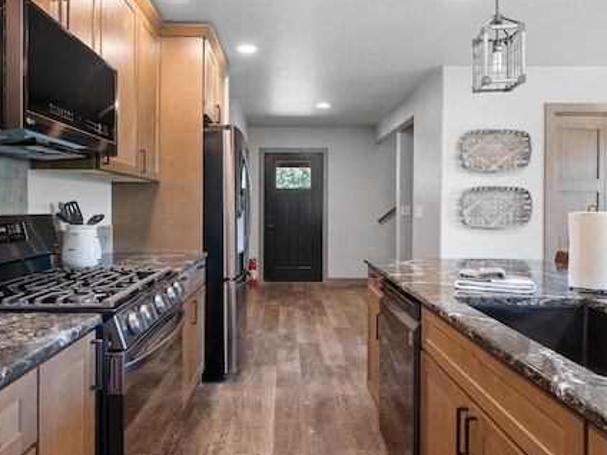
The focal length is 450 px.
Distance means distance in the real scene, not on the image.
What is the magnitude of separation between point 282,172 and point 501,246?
3.66m

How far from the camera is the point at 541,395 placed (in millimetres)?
879

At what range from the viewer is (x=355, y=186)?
689cm

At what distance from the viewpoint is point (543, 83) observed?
3935 millimetres

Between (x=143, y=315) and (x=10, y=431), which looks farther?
(x=143, y=315)

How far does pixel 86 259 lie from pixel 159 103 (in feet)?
3.99

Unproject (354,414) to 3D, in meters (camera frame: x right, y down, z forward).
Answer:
(0.28, 1.05, 2.62)

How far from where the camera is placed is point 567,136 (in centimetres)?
398

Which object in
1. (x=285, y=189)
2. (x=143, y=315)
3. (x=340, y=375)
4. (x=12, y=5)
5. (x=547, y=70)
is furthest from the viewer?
(x=285, y=189)

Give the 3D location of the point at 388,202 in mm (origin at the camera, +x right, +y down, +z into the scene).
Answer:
(1284, -388, 6911)

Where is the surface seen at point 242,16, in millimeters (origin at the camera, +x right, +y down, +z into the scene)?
(-383, -1328, 2784)

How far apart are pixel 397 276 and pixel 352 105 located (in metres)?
3.72

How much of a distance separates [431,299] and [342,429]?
1232 millimetres

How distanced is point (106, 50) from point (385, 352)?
74.0 inches

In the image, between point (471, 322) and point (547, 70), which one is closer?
point (471, 322)

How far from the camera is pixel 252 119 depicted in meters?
6.13

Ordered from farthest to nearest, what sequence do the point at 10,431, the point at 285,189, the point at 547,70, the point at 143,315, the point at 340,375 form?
the point at 285,189 > the point at 547,70 > the point at 340,375 > the point at 143,315 > the point at 10,431

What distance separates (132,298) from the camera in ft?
4.96

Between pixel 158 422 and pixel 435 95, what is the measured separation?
3.53m

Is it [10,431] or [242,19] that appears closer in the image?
[10,431]

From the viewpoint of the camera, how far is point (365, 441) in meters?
2.33

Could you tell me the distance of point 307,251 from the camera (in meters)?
6.95

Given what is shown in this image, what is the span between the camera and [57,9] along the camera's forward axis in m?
1.55
